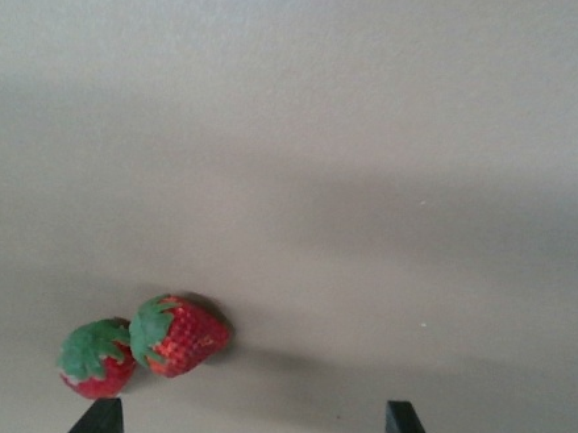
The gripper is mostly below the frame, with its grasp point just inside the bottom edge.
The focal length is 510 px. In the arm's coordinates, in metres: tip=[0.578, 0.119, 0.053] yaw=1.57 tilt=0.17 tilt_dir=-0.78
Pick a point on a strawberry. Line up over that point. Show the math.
Strawberry: pixel (174, 333)
Going straight down, the gripper lands at: (281, 341)
Error right in the picture ≈ -0.039 m
Error up in the picture ≈ 0.013 m
Picture right, in the arm's axes = (cos(yaw), sin(yaw)) = (cos(1.57), sin(1.57)) = (0.001, 1.000)
Picture up, in the arm's axes = (-sin(yaw), cos(yaw)) = (-1.000, 0.001)
Move = error right · picture right + error up · picture up = -0.039 · (0.001, 1.000) + 0.013 · (-1.000, 0.001) = (-0.013, -0.039) m
Goal = tip + move = (0.578, 0.119) + (-0.013, -0.039) = (0.565, 0.080) m
Distance to move = √((-0.013)² + (-0.039)²) = 0.041 m
Lined up to begin with (within 0.02 m)? 0.041 ≥ 0.02, so no
